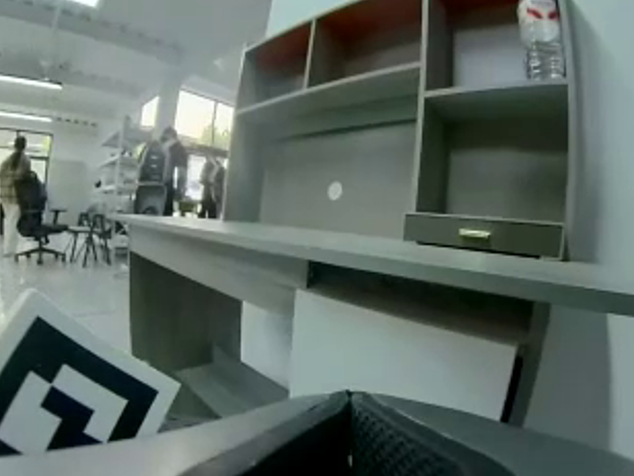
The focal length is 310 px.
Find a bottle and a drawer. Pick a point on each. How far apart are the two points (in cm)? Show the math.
Bottle: at (540, 11), depth ≈ 38.0 cm
Drawer: at (451, 231), depth ≈ 43.5 cm
Difference across the image ≈ 38.7 cm
Depth difference = 43.5 - 38.0 = 5.5 cm
Distance = √(difference across the image² + depth difference²) = √(38.7² + 5.5²) = 39.1 cm
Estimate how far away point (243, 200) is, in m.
0.907
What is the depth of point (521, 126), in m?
0.498
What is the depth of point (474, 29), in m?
0.556
